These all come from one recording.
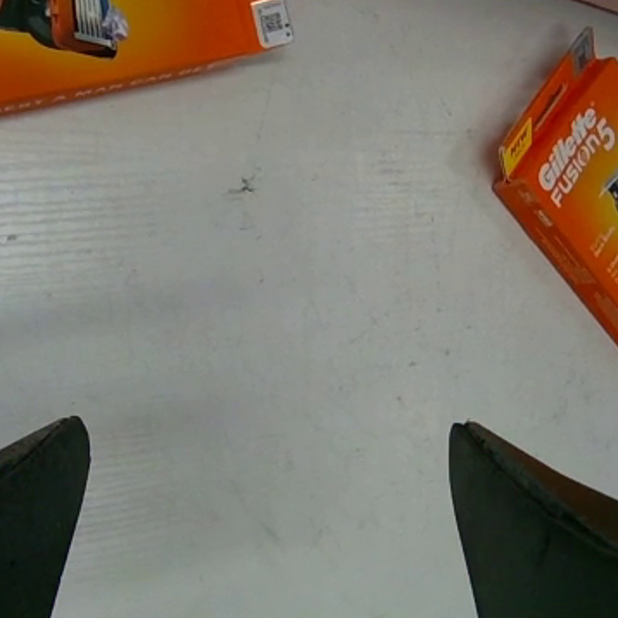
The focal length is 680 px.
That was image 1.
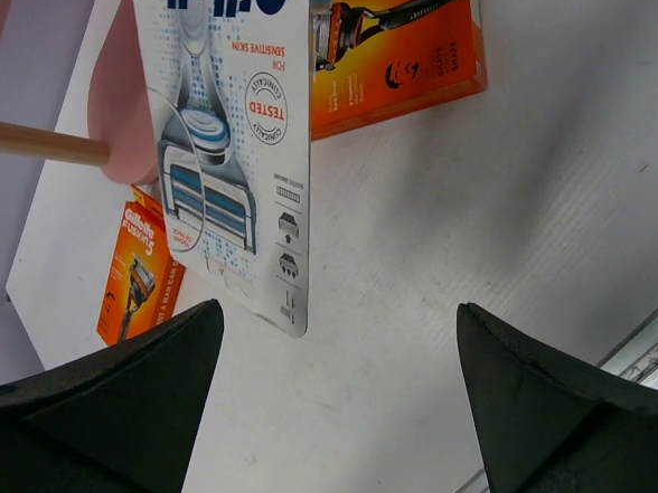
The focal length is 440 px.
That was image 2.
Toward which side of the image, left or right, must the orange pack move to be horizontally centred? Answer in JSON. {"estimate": "right"}
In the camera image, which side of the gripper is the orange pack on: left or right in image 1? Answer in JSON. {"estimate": "right"}
